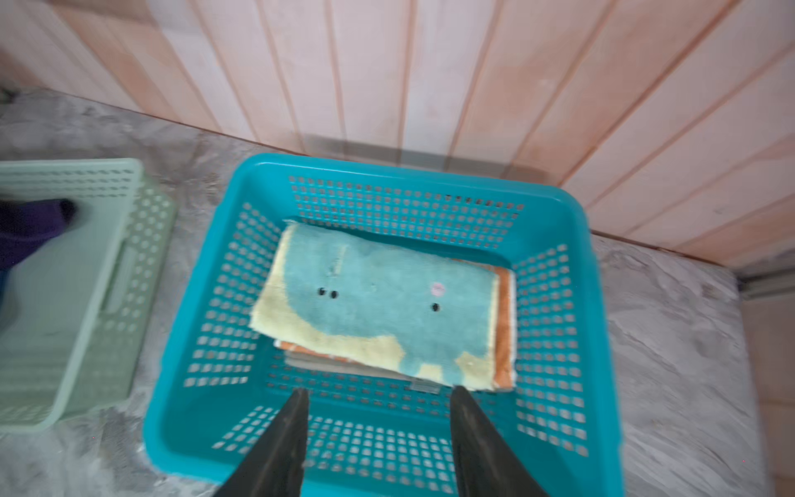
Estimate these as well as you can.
Before grasping the towel at x=393, y=307, should you move the gripper right? Answer: Yep.
lateral/vertical alignment correction for the teal basket at x=379, y=425
Roughly is fine. Answer: 0 cm right and 19 cm down.
Along the gripper's axis, how far is the towel at x=393, y=307 ahead of the jaws? Roughly is fine. Answer: 18 cm.
What's the approach distance from the fingertips to the teal basket at x=379, y=425? Roughly is fine. Answer: 11 cm.
